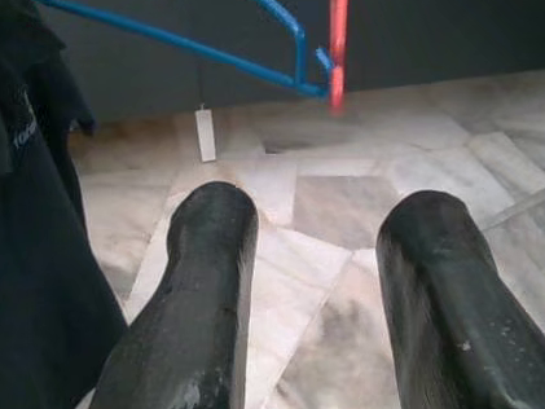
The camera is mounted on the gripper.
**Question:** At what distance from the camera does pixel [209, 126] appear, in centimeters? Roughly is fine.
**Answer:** 130 centimeters.

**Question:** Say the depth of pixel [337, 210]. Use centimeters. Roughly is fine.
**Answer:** 123 centimeters.

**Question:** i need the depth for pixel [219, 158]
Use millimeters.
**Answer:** 1393 millimeters.

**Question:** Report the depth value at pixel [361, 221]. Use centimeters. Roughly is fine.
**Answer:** 119 centimeters.

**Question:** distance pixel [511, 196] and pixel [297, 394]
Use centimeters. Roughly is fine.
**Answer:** 74 centimeters.

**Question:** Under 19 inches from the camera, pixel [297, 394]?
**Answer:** No.

